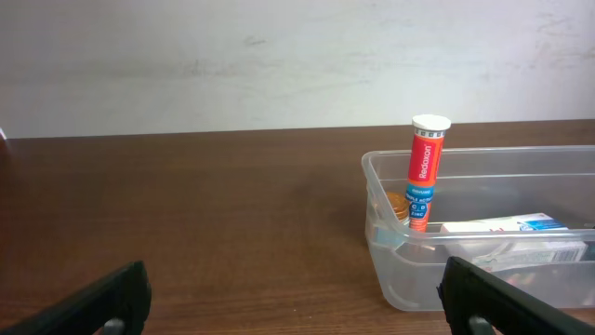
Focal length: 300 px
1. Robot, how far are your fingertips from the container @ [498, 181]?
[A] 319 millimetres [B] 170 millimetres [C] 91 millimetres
A
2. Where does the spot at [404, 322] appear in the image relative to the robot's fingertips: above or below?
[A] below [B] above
A
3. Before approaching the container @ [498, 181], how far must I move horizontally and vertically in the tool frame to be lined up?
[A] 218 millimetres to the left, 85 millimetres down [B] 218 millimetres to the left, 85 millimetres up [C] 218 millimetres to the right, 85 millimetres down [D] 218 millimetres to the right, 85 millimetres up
C
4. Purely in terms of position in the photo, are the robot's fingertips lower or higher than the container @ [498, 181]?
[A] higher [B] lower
B
